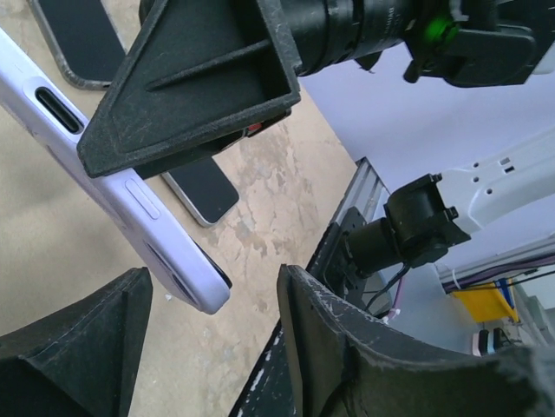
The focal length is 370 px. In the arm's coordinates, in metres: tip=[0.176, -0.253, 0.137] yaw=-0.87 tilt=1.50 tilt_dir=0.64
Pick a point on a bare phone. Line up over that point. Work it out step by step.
Bare phone: at (77, 29)
Where the gripper would land: (215, 275)
Gap right in the picture ≈ -0.078 m
Gap up in the picture ≈ 0.254 m
Picture right, in the arm's axes = (cos(yaw), sin(yaw)) = (cos(-0.87), sin(-0.87)) = (0.645, -0.764)
Picture up, in the arm's axes = (-sin(yaw), cos(yaw)) = (0.764, 0.645)
Move = gap right × picture right + gap up × picture up = -0.078 × (0.645, -0.764) + 0.254 × (0.764, 0.645) = (0.144, 0.223) m
Goal = tip + move = (0.176, -0.253) + (0.144, 0.223) = (0.320, -0.030) m
Distance to move = √(0.144² + 0.223²) = 0.265 m
Lined up already (within 0.02 m)? 0.265 ≥ 0.02, so no
